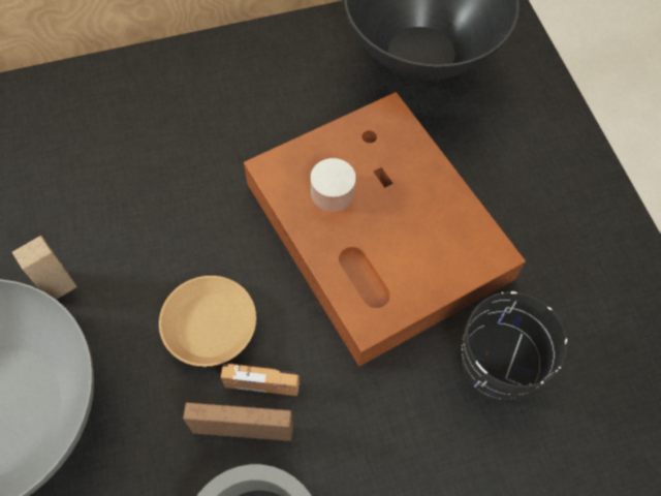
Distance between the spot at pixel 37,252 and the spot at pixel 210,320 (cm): 14.9 cm
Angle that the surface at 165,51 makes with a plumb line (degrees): 90 degrees
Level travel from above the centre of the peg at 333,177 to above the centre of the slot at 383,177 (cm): 4.8 cm
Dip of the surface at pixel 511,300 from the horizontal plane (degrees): 87 degrees
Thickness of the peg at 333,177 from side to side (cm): 3.8 cm
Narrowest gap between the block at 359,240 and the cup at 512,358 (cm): 1.8 cm
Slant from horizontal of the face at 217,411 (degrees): 1 degree
